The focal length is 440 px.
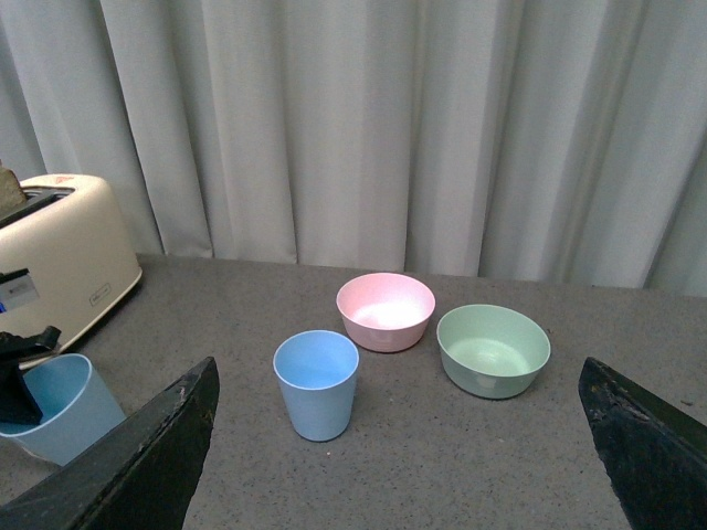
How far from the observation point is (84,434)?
360mm

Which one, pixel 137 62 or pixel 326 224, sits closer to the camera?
pixel 137 62

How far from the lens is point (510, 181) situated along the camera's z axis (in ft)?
2.065

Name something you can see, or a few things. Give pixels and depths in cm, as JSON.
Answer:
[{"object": "cream toaster", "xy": [67, 260], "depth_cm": 51.1}]

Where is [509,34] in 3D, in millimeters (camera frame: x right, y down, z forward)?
(186, -281, 520)

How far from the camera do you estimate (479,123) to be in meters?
0.554

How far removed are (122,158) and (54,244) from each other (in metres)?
0.199

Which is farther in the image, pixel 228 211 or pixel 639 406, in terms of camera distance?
pixel 228 211

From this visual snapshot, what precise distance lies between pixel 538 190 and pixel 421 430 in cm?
37.9

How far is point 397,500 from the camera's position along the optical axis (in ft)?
1.194

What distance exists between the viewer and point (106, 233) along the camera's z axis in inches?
22.21

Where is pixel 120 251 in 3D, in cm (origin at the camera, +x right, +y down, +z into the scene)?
(-31.5, -2.6, 59.1)

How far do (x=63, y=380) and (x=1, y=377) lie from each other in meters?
0.056

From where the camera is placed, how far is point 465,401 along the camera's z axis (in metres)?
0.456

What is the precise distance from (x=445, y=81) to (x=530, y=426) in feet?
1.358

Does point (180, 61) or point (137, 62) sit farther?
point (180, 61)

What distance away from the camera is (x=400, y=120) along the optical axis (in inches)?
22.40

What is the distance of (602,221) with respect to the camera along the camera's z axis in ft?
2.130
